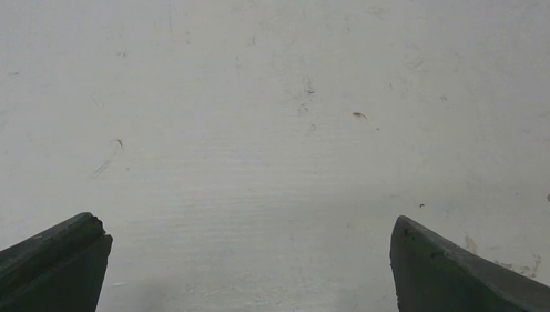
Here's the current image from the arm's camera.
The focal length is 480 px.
Question: If you stretched a string from the surface at (202, 187) straight to the surface at (445, 191), how long would it be?
Answer: ~10.9 cm

Question: How far is the surface at (376, 173) away from the surface at (441, 121)?
Answer: I'd say 4.6 cm.

Question: Could you work out the distance between the surface at (216, 283) and the surface at (464, 14)?
Answer: 20.2 cm

Question: Pick the nearer of the surface at (461, 137) and the surface at (464, 14).
Answer: The surface at (461, 137) is the nearer one.

